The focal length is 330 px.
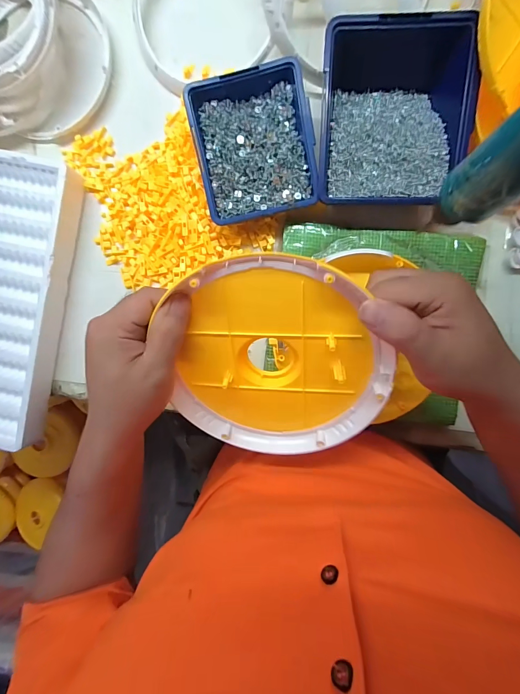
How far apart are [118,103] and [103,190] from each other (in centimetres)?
10.9

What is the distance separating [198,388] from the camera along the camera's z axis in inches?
11.21

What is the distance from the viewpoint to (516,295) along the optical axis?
15.10 inches

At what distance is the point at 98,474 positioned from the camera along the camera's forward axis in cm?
26.0

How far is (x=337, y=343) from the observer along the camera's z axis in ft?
0.790

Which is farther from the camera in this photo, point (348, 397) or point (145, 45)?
point (145, 45)

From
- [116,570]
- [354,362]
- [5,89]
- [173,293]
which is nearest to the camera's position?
[173,293]

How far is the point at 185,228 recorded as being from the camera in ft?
1.269

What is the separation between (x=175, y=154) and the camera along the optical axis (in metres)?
0.391

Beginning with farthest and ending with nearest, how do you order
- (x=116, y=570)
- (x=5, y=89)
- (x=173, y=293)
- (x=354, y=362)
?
(x=5, y=89)
(x=116, y=570)
(x=354, y=362)
(x=173, y=293)

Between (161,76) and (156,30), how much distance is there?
0.068m

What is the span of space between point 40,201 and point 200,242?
201 millimetres

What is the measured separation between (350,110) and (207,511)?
1.428 ft

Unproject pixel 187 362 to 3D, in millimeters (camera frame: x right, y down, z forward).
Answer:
(-61, 13, 272)

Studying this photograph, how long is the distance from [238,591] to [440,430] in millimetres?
299

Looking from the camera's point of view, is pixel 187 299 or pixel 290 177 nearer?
pixel 187 299

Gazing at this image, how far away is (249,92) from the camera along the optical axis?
349mm

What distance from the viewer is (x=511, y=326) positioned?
1.286 ft

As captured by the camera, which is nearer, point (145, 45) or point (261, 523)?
point (261, 523)

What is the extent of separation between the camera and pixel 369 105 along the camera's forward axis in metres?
0.356

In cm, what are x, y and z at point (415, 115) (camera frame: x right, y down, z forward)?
(16.5, -24.4, 34.5)

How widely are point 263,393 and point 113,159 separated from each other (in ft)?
1.159

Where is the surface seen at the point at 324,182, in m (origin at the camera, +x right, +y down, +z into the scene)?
(0.068, -0.173, 0.343)
